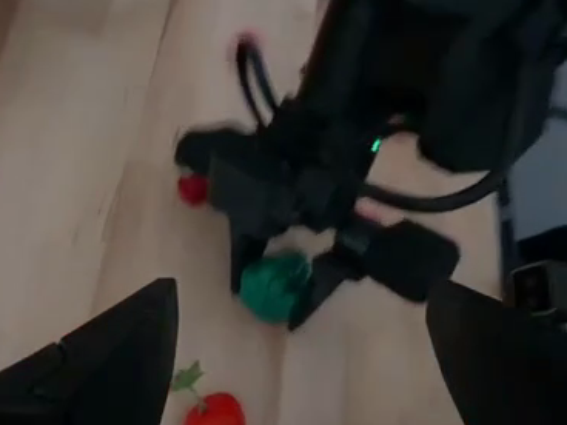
Prompt: Need the left-right offset of the red tomato-like fruit at 213,424 wrt the fingertips. Give it in m.
Response: left by 0.038 m

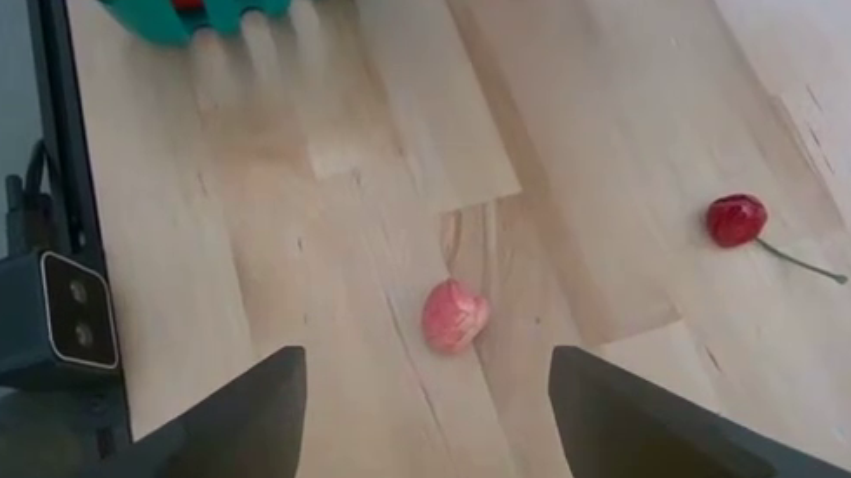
Prompt: Need the left-right offset of the green stem wrt the fingertips. Give it in m.
Response: right by 0.196 m

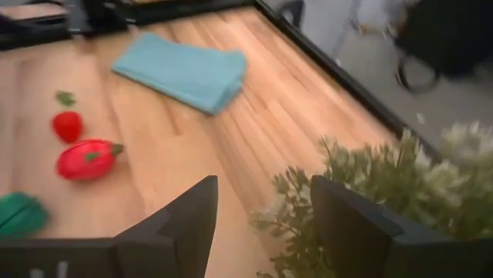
Prompt: Need the left-right offset of the light blue cloth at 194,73 wrt the fingertips. Give it in m.
Response: left by 0.102 m

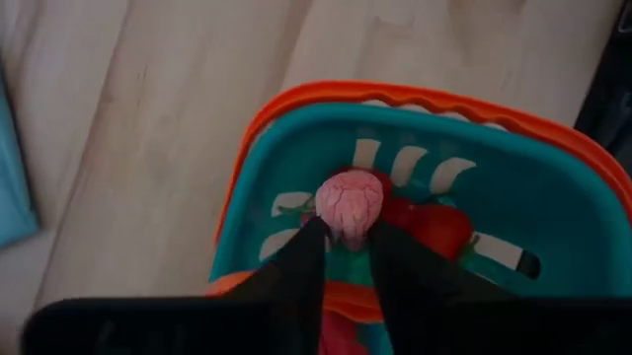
Prompt: Need the left-right offset of the light blue cloth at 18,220 wrt the fingertips. Give it in m.
Response: left by 0.247 m

